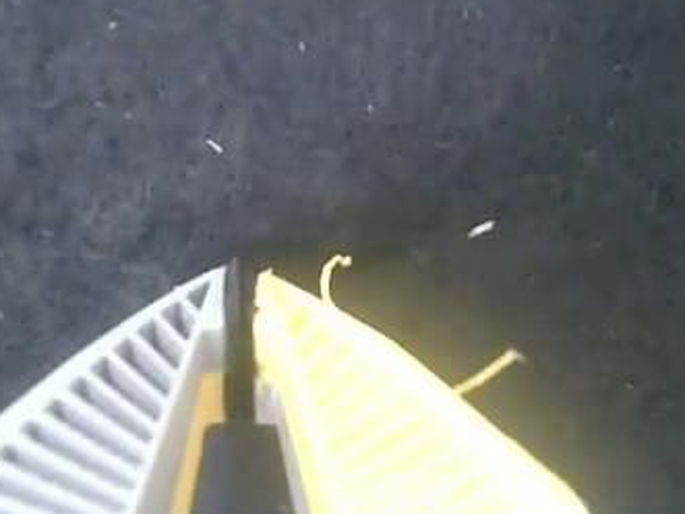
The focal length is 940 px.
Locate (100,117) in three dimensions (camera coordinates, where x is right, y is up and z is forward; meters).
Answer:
(-0.035, 0.020, 0.134)

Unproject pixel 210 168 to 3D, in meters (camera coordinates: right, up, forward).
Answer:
(-0.019, 0.013, 0.134)

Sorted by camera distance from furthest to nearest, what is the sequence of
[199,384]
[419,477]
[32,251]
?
[32,251] > [199,384] > [419,477]

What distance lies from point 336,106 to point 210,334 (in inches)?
1.55

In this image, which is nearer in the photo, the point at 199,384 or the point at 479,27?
the point at 199,384

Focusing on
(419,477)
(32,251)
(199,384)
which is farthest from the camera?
(32,251)

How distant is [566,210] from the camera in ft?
0.449

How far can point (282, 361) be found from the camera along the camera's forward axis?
0.111 meters

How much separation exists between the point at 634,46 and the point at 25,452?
3.88 inches

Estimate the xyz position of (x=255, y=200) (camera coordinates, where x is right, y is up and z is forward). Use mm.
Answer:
(-13, 8, 135)

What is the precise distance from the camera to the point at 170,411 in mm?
102

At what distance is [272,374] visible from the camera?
0.113 m

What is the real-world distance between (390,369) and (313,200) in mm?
38

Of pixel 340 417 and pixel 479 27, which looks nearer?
pixel 340 417

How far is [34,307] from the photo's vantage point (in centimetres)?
13.4

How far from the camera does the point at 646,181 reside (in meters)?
0.137

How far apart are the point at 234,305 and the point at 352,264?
0.018 metres

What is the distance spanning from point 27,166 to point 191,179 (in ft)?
0.077

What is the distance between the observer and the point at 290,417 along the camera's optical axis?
0.338ft

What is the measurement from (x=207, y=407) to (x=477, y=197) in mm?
49

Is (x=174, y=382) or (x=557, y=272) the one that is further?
(x=557, y=272)

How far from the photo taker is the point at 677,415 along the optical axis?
138mm

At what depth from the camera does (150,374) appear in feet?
0.361
